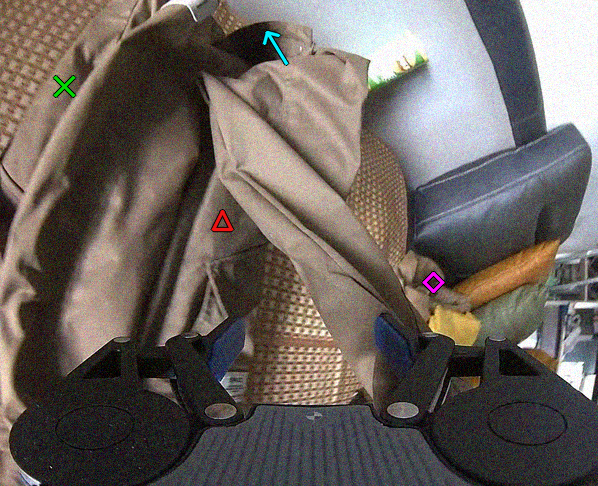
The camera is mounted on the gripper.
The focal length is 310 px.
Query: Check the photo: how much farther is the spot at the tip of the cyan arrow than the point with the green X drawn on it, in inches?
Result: 5.2 inches behind.
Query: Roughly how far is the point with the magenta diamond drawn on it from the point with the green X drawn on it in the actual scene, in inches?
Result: Best guess: 30.4 inches.
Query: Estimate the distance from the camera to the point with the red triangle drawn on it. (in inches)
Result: Close to 10.2 inches.
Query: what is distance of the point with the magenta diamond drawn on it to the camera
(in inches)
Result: Approximately 27.3 inches.
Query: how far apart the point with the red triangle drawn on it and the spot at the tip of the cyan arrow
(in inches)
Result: I'd say 9.8 inches.
